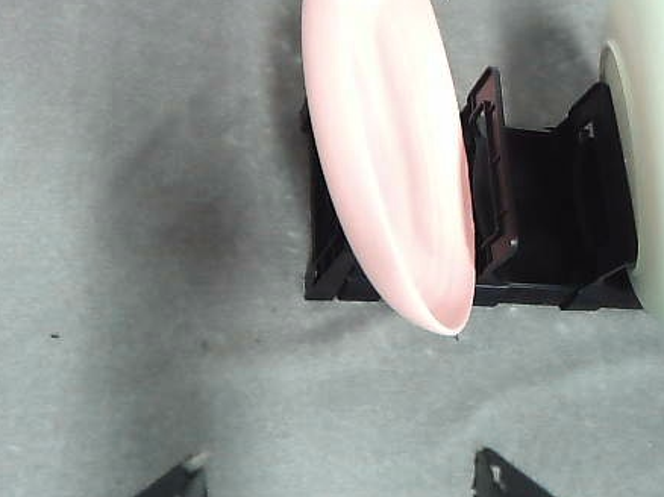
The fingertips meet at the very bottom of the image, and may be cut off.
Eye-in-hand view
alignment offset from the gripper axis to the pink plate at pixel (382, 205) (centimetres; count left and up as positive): -1, 2
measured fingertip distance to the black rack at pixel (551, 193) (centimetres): 36
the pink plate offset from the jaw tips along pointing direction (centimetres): 14
